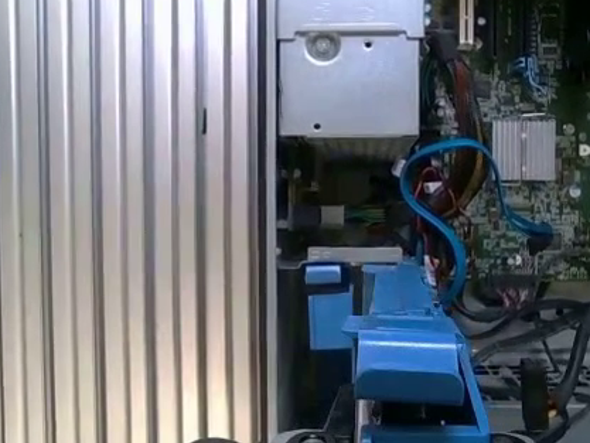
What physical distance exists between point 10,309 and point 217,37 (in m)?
0.251

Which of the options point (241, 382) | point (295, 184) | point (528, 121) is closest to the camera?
point (295, 184)

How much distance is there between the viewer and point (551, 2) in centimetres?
37.4

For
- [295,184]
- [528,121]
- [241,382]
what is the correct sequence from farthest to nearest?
[241,382], [528,121], [295,184]

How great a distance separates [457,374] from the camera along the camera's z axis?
0.102 m

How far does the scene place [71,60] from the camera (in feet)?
1.404

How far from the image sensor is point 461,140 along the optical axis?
0.920 ft

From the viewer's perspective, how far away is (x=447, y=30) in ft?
1.247

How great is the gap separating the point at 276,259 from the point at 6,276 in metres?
0.267

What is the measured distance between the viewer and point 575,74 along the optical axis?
1.133 feet

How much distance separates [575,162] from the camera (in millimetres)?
375

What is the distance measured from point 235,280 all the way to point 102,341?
4.33 inches

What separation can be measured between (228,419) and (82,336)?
0.123m

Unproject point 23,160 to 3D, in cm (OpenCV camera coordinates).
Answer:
(-19.7, -4.4, 43.0)

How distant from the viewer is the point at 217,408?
417 millimetres

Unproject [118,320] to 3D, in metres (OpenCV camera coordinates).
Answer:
(-0.129, 0.073, 0.423)

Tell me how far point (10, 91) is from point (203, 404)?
26.9 centimetres

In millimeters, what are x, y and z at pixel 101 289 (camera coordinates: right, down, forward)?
(-142, 50, 427)

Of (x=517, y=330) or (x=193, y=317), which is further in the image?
(x=193, y=317)

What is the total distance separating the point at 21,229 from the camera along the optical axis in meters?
0.433

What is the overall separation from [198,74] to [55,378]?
247 mm
